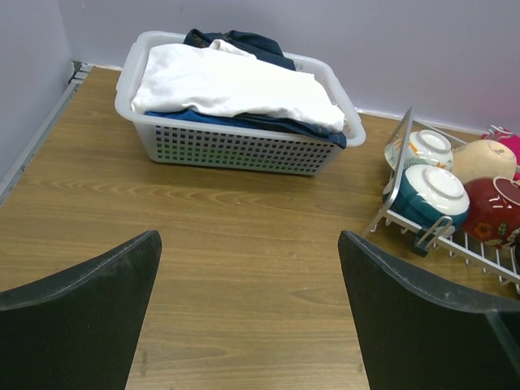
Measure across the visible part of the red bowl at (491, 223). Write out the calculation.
True span ≈ 9.8 cm
Opposite edges: (491, 178), (491, 245)
Apparent span = 245 − 178 = 67 px
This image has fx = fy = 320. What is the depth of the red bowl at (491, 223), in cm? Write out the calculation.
Depth = focal length × true span / apparent span = 320 × 9.8 / 67 = 46.8 cm
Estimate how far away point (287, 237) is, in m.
0.442
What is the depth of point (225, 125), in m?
0.405
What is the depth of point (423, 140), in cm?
51.0
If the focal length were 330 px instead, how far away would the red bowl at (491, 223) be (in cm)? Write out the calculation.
Depth = focal length × true span / apparent span = 330 × 9.8 / 67 = 48.3 cm
